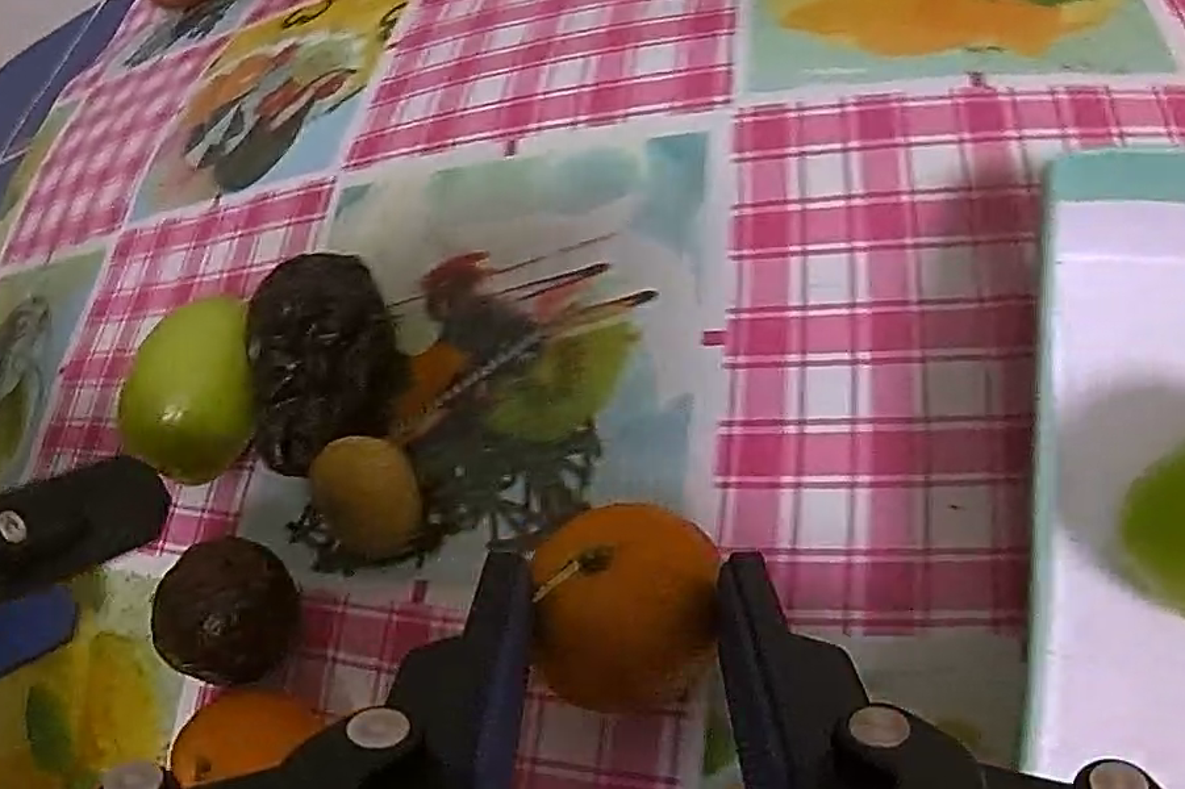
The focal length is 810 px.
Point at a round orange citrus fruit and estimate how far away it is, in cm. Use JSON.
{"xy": [622, 584], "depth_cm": 11.7}
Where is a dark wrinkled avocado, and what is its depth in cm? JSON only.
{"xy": [228, 596], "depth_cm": 14.7}
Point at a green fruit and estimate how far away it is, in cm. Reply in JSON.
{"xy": [184, 406], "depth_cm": 17.6}
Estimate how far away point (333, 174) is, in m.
0.24
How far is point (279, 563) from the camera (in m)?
0.15
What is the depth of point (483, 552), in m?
0.17
